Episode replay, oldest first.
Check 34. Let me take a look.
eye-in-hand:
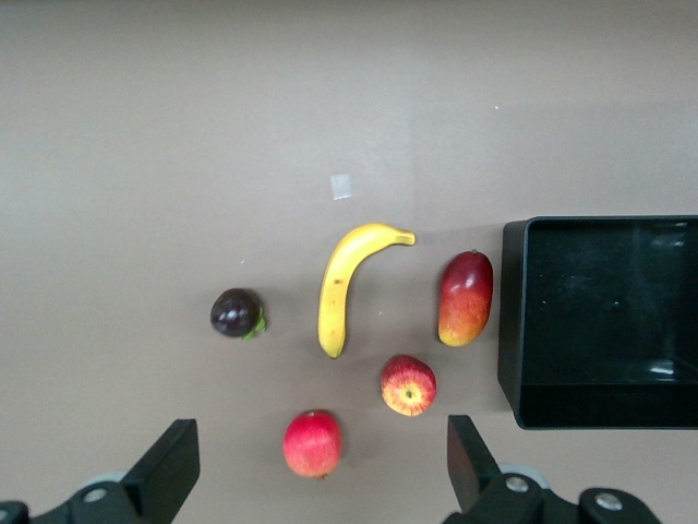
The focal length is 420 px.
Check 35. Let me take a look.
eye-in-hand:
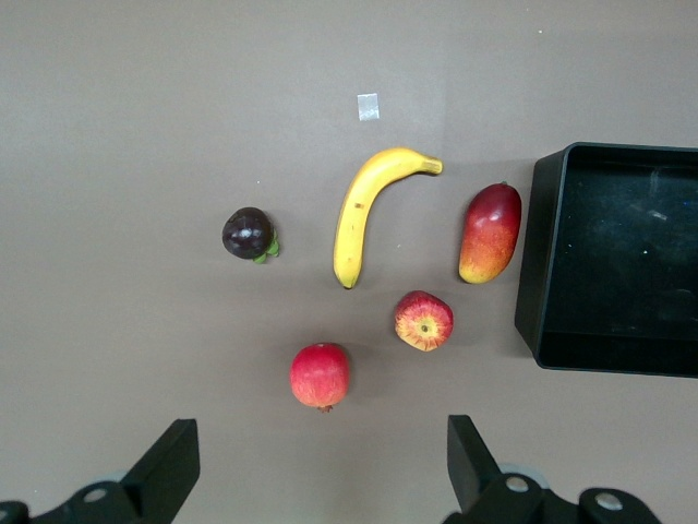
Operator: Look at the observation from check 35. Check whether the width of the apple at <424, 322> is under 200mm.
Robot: yes
